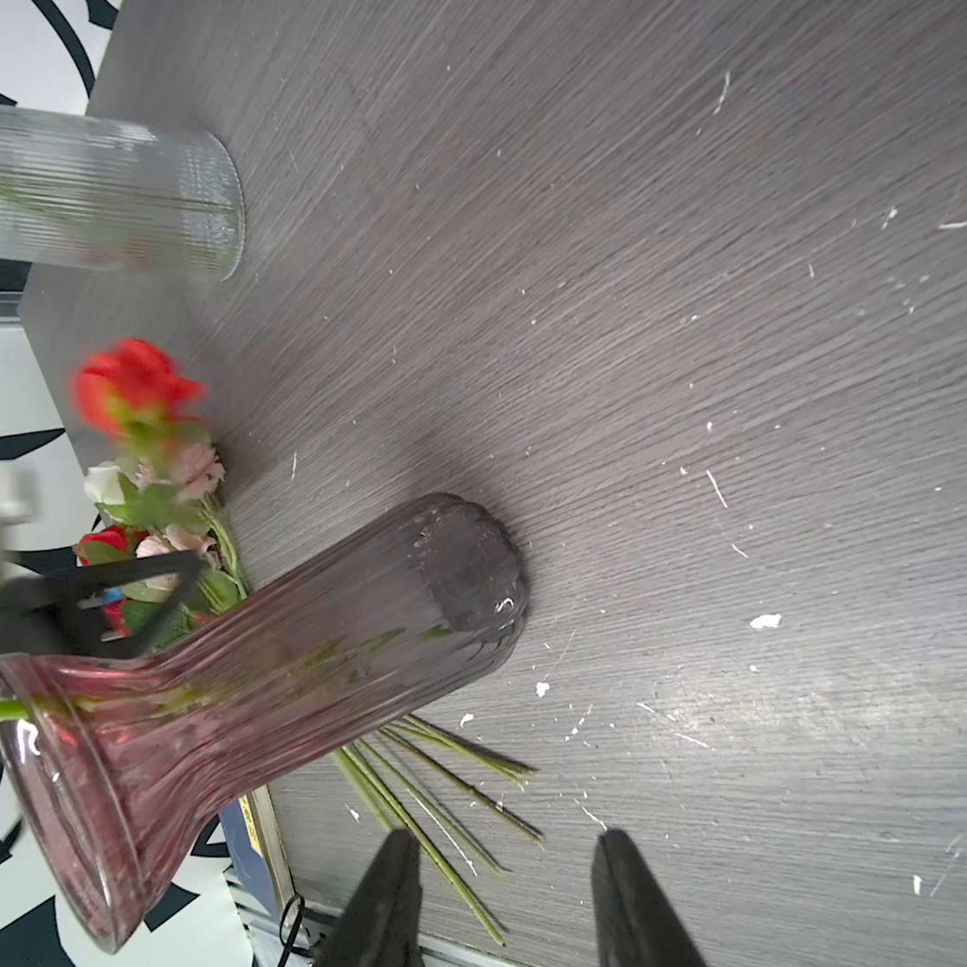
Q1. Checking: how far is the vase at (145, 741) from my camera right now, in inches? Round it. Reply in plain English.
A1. 7 inches, roughly.

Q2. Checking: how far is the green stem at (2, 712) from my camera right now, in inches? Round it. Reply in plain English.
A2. 7 inches, roughly.

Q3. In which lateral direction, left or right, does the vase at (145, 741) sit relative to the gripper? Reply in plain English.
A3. It's left for the vase at (145, 741).

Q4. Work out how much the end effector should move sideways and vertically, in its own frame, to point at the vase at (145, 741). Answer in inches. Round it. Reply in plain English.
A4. Move 4 inches left and 2 inches down.

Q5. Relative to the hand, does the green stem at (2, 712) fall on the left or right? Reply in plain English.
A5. Left.

